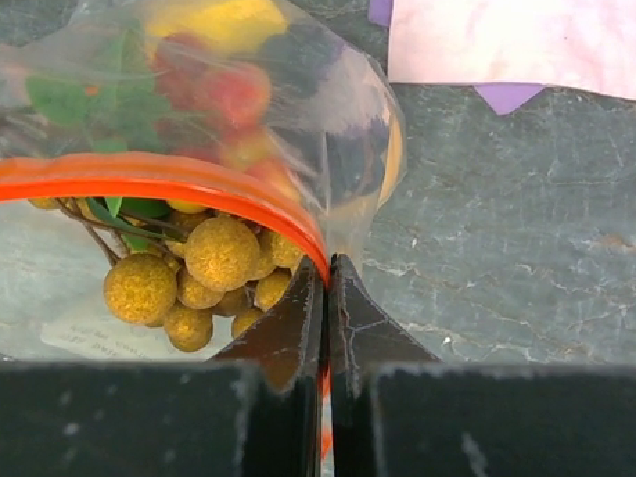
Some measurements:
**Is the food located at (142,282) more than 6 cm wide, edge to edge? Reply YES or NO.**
NO

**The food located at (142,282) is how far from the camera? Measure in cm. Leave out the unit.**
20.2

